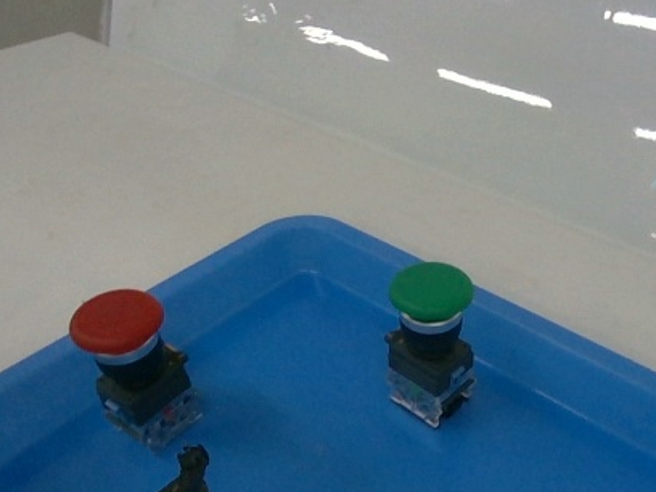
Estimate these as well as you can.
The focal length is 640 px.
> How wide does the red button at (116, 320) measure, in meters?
Around 0.04 m
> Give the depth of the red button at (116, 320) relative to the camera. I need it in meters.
Around 0.27 m
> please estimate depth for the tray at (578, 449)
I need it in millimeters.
Around 314 mm
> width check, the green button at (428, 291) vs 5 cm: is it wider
No
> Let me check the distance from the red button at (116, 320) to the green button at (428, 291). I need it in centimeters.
Around 13 cm
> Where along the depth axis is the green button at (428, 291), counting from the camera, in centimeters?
Around 28 cm
